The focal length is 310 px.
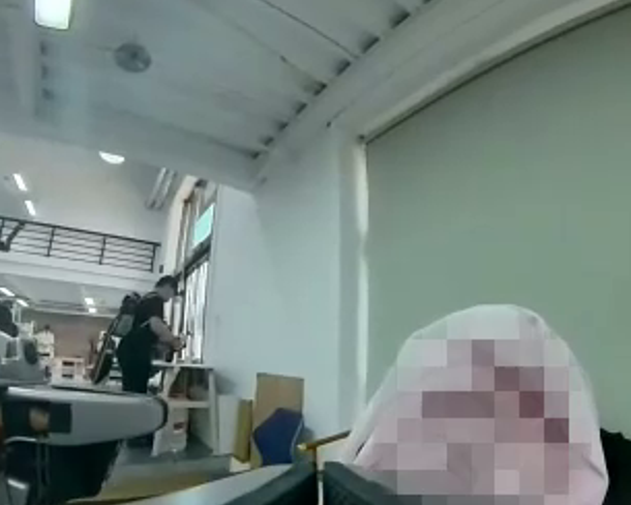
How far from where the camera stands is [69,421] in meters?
0.13

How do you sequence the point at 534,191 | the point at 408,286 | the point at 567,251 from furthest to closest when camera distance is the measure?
the point at 408,286, the point at 534,191, the point at 567,251

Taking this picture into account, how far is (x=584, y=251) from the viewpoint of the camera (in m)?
0.98

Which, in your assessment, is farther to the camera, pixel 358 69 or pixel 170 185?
pixel 170 185

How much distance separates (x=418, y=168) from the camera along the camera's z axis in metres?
1.77

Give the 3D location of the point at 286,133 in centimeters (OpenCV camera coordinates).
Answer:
(-23.7, -98.7, 255.8)

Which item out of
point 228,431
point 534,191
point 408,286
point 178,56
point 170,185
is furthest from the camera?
point 170,185

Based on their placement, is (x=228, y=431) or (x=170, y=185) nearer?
(x=228, y=431)

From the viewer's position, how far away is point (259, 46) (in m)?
1.85

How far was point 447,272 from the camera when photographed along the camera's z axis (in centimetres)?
146.8

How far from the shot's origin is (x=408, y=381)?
288mm

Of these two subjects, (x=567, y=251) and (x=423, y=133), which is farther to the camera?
(x=423, y=133)

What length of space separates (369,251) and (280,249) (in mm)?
781

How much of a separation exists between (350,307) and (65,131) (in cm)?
255.2

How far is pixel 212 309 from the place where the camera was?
11.734 ft

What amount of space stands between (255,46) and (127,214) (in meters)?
6.52

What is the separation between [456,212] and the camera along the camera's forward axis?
1.51 m

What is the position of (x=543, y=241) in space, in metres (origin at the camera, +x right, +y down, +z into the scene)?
(0.933, -0.075, 1.130)

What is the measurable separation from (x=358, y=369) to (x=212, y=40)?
2201 millimetres

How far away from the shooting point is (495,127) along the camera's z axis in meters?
1.41

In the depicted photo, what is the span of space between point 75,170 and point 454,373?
8404mm

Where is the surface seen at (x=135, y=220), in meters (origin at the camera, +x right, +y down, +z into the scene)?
(-4.314, -0.874, 7.018)

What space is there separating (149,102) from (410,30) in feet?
6.32
